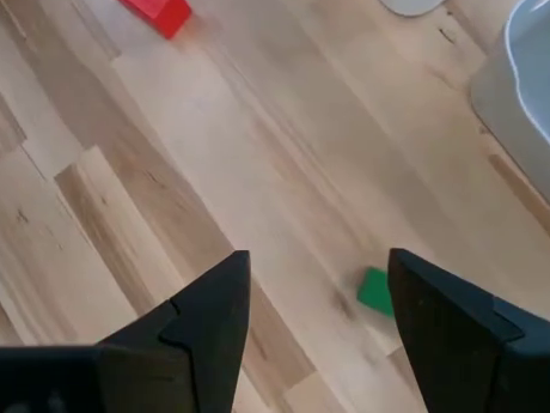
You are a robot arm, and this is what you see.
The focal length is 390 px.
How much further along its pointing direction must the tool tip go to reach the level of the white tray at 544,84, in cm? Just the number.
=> 17.5
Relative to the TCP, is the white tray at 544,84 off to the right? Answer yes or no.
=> yes
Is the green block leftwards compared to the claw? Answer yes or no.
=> no
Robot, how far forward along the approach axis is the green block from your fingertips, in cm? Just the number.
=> 11.9
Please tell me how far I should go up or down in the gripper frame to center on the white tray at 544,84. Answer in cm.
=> up by 3.7
